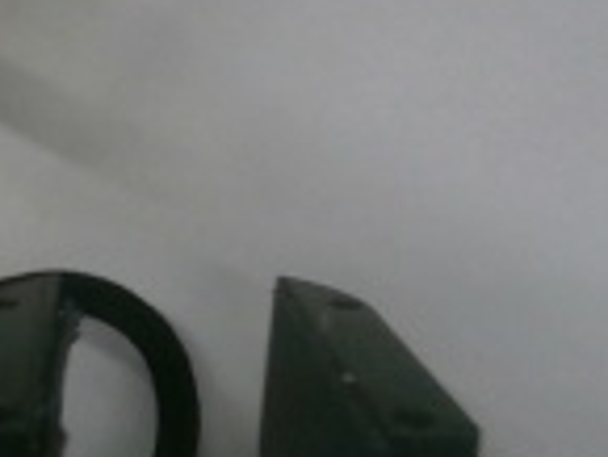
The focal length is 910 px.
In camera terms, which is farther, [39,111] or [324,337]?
[39,111]

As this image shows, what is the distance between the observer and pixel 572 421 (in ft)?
0.445

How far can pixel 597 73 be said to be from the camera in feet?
0.549

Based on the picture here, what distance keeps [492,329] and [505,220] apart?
0.019 m

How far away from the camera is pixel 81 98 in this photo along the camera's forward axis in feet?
0.492

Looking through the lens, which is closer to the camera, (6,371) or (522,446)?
(6,371)

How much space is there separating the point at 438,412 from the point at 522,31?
0.353 ft

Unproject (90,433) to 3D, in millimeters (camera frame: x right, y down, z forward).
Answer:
(-29, 28, 122)

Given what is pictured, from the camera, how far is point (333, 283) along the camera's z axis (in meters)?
0.141

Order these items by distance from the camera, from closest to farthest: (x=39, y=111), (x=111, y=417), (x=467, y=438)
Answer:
(x=467, y=438) → (x=111, y=417) → (x=39, y=111)

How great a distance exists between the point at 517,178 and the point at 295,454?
78 mm

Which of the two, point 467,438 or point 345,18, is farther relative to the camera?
point 345,18

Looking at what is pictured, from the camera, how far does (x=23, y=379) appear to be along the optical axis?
76 millimetres

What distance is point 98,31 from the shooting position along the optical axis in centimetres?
15.7

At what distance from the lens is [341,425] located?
0.261 feet

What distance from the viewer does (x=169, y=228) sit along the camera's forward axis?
0.461ft

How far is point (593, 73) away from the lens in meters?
0.167

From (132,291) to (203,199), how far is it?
0.020 meters

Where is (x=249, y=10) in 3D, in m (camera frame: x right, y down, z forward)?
(-0.010, -0.038, 0.164)

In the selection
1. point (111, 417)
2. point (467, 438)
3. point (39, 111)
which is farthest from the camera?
point (39, 111)

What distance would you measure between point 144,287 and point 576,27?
88 millimetres

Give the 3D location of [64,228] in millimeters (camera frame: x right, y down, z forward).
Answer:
(-37, 0, 137)
